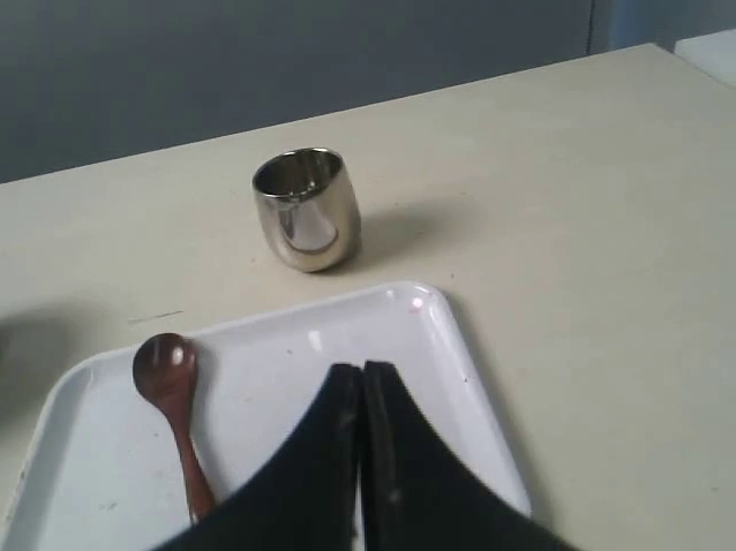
Input: What's the z-distance of the surface at column 228, row 523 from the camera? (in centimetres)
Output: 6 cm
Input: How far into the scene is the small steel cup at column 306, row 209, counting from the camera? (in centimetres)
Output: 38 cm
Input: Can you tell how far the dark wooden spoon at column 172, row 402 is from the camera? (in centimetres)
Output: 34 cm
Input: Work out how far the white tray at column 380, row 322 is from the camera's viewpoint. (in centimetres)
Output: 37 cm
Input: How far does the camera sit from the surface at column 361, row 198? (in centimetres)
Output: 49 cm
Input: So how far away from us is the surface at column 480, row 113 in this picture? (in centimetres)
Output: 57 cm
